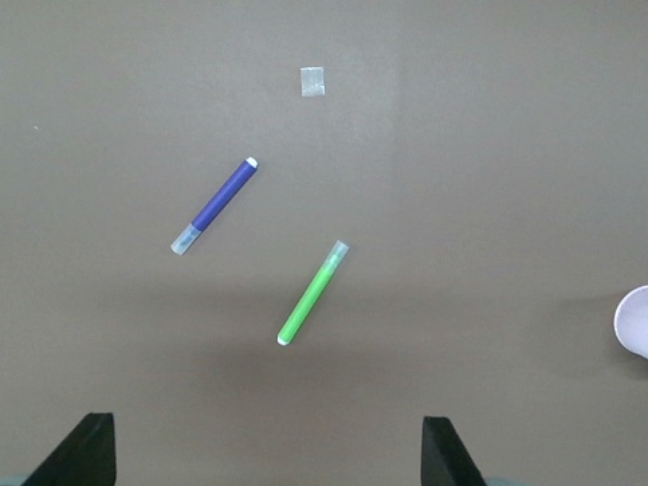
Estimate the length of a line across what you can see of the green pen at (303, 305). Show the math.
Actual span: about 13.2 cm
Endpoints: (280, 344), (343, 243)
Span in pixels = sqrt((343 - 280)^2 + (344 - 243)^2) = 119 px
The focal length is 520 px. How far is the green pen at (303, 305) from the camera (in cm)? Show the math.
Depth = focal length * actual span / span in pixels = 520 * 13.2 / 119 = 57.7 cm
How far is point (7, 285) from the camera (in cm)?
57.7
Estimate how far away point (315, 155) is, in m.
0.56
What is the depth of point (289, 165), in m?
0.56
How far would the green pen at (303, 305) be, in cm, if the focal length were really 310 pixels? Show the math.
Depth = focal length * actual span / span in pixels = 310 * 13.2 / 119 = 34.4 cm
